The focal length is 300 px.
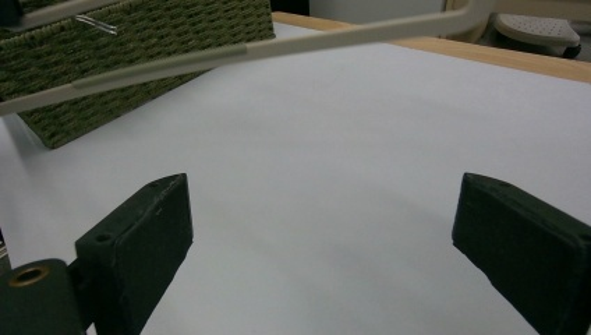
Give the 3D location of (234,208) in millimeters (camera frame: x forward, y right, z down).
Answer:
(256, -51, 35)

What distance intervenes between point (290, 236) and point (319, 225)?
0.02 meters

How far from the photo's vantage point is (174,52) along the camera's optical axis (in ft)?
1.36

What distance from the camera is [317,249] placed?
21.7cm

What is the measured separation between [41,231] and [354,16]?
5.365ft

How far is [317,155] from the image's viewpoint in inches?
11.41

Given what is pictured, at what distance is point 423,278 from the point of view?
0.627 feet

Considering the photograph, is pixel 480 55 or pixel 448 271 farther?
pixel 480 55

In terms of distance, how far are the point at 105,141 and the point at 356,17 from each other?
4.987 ft

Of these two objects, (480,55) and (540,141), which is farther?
(480,55)

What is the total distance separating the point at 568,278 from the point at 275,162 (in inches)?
9.58

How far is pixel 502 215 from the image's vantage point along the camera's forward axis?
7.6cm

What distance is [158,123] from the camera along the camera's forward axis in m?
0.37

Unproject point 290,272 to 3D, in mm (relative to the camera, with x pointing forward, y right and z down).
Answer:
(207, -3, 72)

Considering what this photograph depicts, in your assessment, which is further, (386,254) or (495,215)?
(386,254)

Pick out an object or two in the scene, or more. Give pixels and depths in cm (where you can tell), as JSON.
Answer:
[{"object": "basket", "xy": [173, 34], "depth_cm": 40.2}, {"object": "hanger", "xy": [279, 48]}]

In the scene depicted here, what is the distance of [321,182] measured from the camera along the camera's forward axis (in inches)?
10.42

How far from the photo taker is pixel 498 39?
5.341 feet
